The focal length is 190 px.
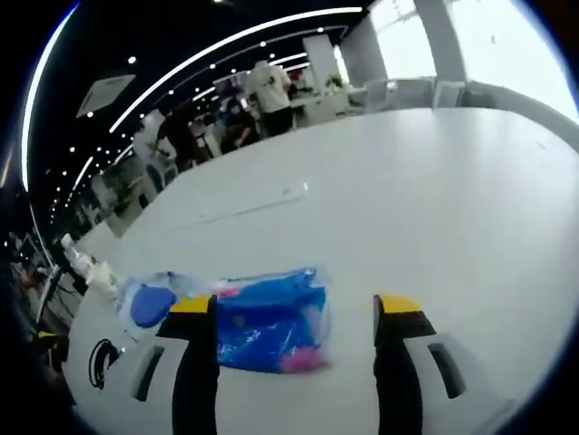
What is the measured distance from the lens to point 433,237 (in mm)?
172

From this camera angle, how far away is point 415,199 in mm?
230

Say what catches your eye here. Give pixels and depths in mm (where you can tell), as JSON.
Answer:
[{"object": "cable coil", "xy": [105, 358]}, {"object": "wipes pack", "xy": [149, 304], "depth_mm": 200}, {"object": "blue packet", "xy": [271, 322], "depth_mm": 141}]

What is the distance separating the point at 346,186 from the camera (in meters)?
0.31

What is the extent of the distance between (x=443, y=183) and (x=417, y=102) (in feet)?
6.31

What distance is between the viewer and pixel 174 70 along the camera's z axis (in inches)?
99.92

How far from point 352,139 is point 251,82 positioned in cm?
218.5

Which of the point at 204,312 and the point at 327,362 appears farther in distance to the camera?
the point at 327,362

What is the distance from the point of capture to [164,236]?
389 mm

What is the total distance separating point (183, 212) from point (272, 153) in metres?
0.34

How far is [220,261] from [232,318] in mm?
120

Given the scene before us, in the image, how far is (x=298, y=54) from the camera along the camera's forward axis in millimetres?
4309

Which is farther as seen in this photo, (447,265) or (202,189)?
(202,189)

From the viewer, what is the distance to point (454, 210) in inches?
7.32

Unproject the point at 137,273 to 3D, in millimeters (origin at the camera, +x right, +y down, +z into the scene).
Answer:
(-332, 126, 297)

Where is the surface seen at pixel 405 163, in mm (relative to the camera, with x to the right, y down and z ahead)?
(215, -97, 315)

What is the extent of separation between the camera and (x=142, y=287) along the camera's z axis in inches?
9.31

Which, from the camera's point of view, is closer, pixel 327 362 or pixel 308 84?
pixel 327 362
